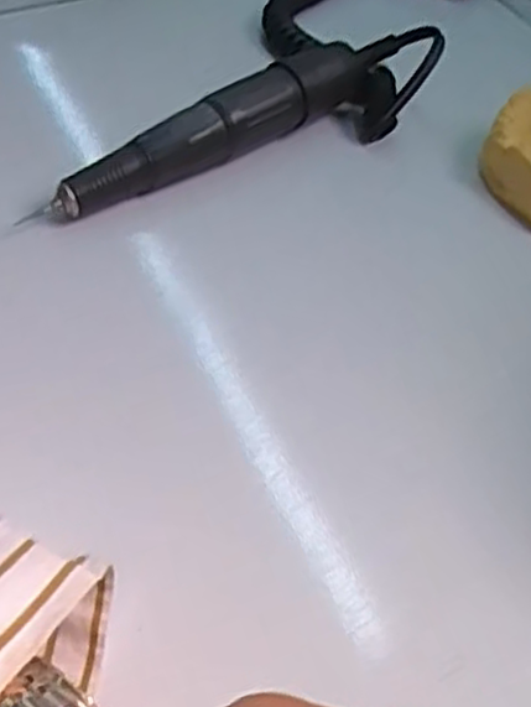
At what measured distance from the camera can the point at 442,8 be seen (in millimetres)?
485

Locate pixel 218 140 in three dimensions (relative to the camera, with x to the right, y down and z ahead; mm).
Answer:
(-20, -87, 360)

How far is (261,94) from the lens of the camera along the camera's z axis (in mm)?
368

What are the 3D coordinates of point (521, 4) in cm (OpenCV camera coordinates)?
(13.0, -18.1, 48.6)

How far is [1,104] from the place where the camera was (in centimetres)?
45.5

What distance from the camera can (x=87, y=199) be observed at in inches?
13.34

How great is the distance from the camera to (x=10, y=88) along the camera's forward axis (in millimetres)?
451

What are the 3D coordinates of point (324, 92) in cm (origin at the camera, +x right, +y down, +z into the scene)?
(2.4, -11.2, 38.6)

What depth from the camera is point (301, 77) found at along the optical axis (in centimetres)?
37.7

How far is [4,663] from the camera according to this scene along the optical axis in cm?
16.4

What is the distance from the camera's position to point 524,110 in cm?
38.4

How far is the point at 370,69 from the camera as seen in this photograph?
15.74 inches
